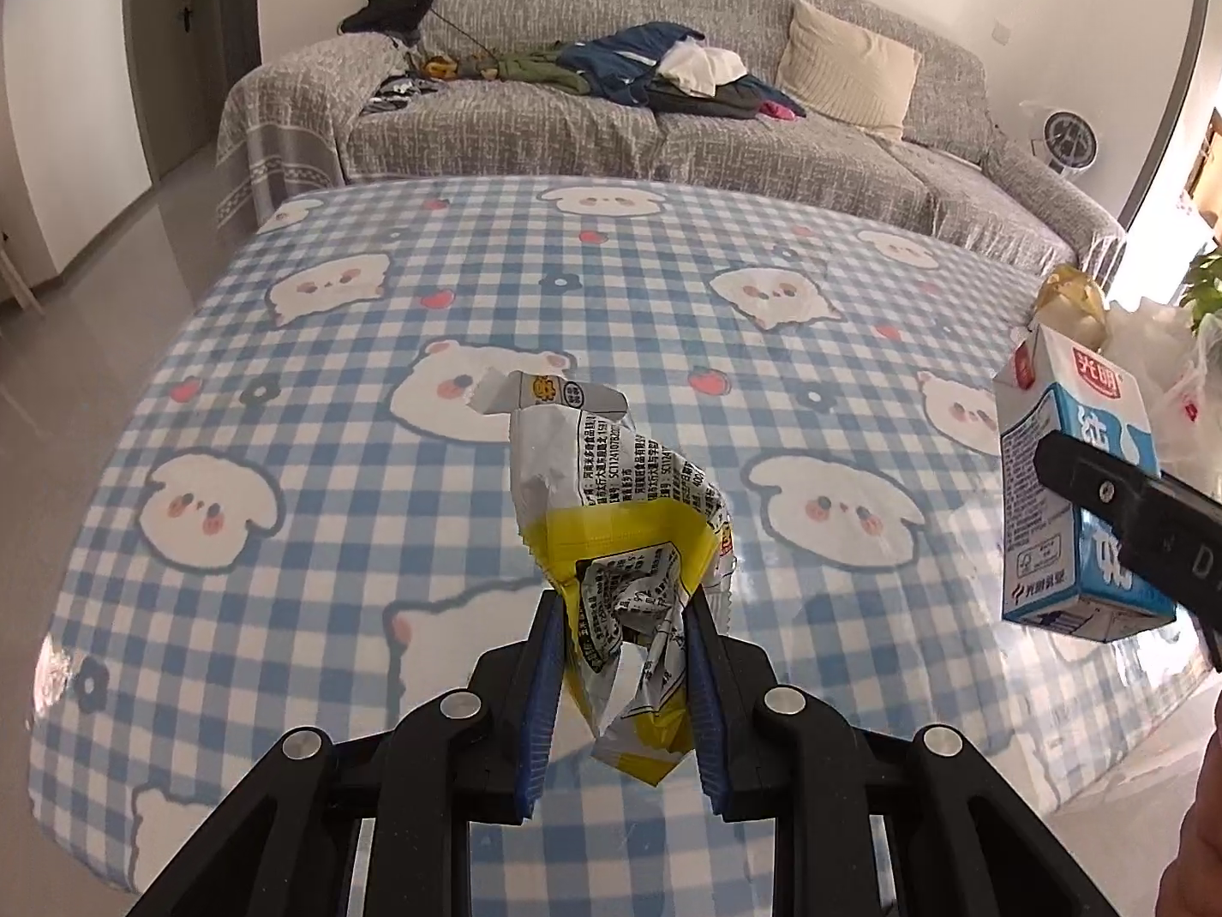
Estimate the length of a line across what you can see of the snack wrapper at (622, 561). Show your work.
Physical span ~ 4.2 cm
Endpoints: (552, 585), (731, 524)
Apparent span = sqrt((731 - 552)**2 + (585 - 524)**2) = 189 px
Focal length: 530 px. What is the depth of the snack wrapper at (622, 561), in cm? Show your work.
Depth = focal length * physical span / apparent span = 530 * 4.2 / 189 = 11.8 cm
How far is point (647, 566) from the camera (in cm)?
11.2
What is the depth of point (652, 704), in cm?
9.9
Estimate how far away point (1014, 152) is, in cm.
118.3
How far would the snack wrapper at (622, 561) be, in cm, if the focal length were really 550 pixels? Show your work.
Depth = focal length * physical span / apparent span = 550 * 4.2 / 189 = 12.2 cm
